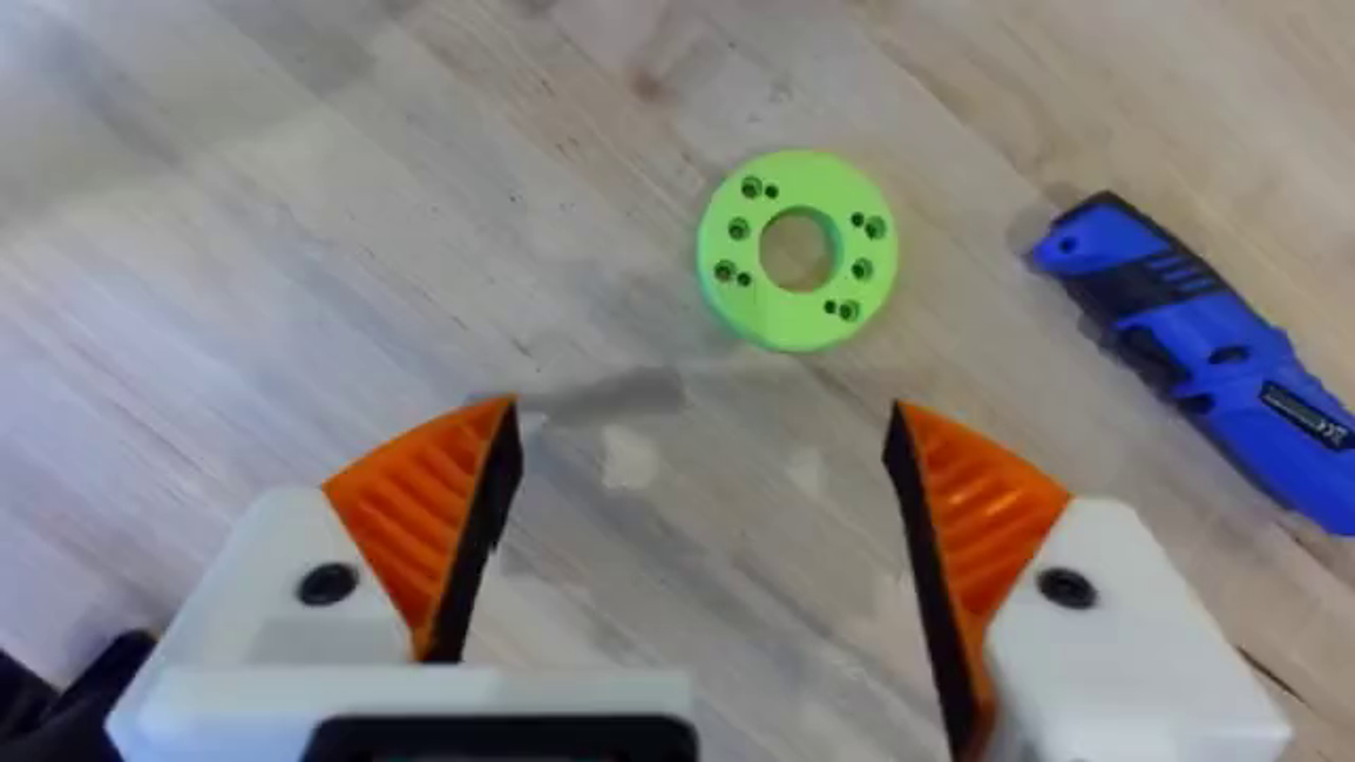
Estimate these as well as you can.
Can I get the width of the green disc? (Unit: centimetres) Number only.
=> 8.7
Estimate the camera's range to the screwdriver. (Unit: centimetres) Number only.
=> 33.2
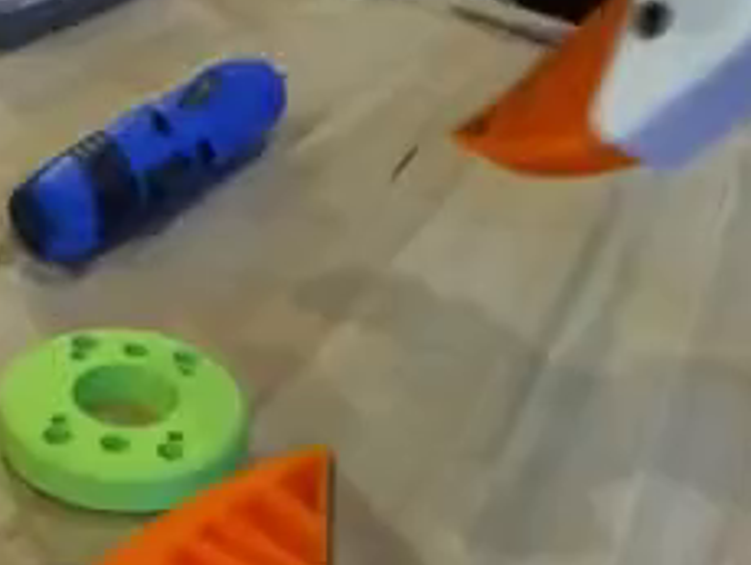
Can I get the width of the screwdriver? (Unit: centimetres) Number only.
=> 4.9
Estimate the camera's range to the screwdriver. (Unit: centimetres) Number only.
=> 54.2
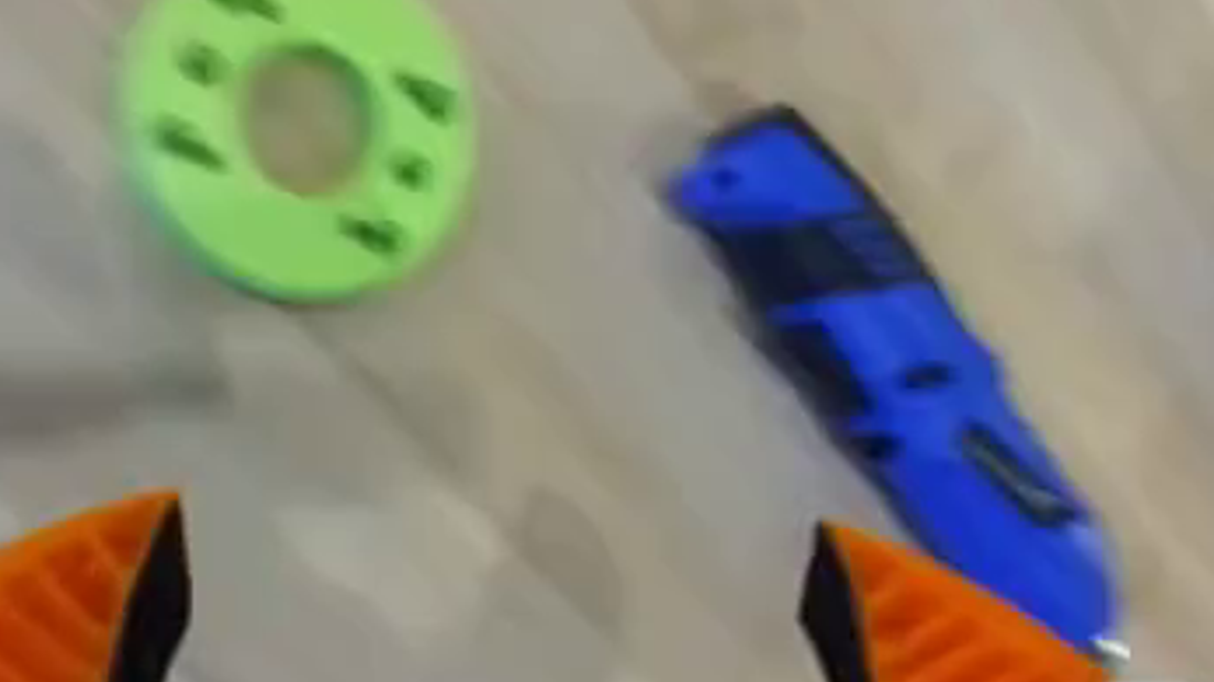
Can I get the width of the blue screwdriver? (Unit: centimetres) Number only.
=> 5.2
Estimate the camera's range to the blue screwdriver. (Unit: centimetres) Number only.
=> 37.8
